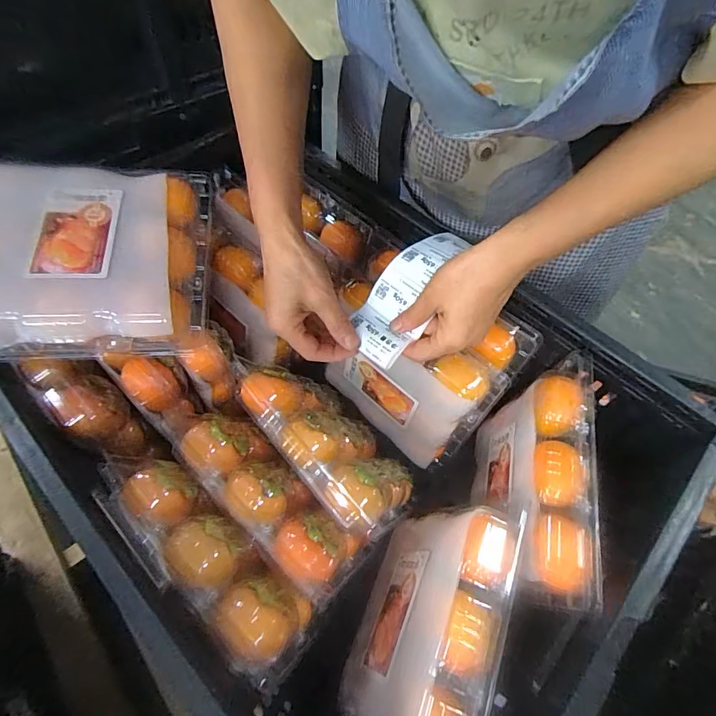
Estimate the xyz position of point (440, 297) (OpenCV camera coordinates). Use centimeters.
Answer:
(6.4, -4.7, 32.5)

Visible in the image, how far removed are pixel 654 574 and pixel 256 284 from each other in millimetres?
410

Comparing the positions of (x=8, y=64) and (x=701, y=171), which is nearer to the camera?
(x=701, y=171)

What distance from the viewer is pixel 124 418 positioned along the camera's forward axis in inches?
14.99

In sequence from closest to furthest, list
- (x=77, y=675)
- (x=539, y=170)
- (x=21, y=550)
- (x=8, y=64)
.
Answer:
(x=539, y=170), (x=8, y=64), (x=77, y=675), (x=21, y=550)

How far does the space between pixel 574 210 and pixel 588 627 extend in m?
0.28

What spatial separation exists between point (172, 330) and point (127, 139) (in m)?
0.26

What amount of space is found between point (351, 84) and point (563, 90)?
28.3 centimetres

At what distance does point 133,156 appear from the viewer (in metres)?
0.46

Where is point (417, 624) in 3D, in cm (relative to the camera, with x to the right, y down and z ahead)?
(4.5, 20.3, 31.8)

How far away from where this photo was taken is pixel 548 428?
14.17 inches

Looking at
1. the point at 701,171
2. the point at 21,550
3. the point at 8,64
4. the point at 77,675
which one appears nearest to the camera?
the point at 701,171

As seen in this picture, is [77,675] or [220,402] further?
[77,675]

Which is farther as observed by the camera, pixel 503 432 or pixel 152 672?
pixel 152 672

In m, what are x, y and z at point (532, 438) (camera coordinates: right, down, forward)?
(0.157, 0.072, 0.376)

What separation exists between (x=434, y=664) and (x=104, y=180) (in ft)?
1.55

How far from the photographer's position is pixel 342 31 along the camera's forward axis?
0.27 metres

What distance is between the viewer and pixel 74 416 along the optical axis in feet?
1.15

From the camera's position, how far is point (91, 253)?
34.4cm

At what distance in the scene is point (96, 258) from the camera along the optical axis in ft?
1.12

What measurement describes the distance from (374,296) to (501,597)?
25.9 centimetres

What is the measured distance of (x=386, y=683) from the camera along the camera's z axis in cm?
31.2

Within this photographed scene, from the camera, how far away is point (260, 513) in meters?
0.34
